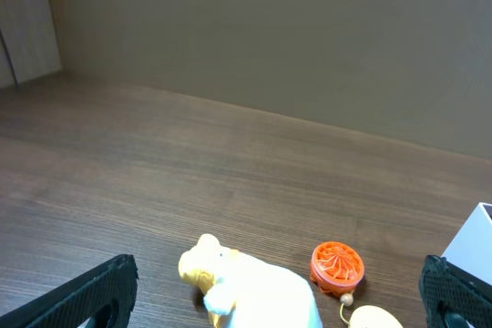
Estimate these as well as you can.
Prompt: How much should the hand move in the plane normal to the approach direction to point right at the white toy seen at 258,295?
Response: Left by 1.4 centimetres / down by 9.3 centimetres

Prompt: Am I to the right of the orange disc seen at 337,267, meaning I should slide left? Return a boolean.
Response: False

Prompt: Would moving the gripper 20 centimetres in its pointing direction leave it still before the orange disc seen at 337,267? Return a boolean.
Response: False

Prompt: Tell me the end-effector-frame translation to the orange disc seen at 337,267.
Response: Right by 5.5 centimetres / down by 14.2 centimetres / forward by 14.1 centimetres

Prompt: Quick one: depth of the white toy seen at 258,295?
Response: 19.6 centimetres

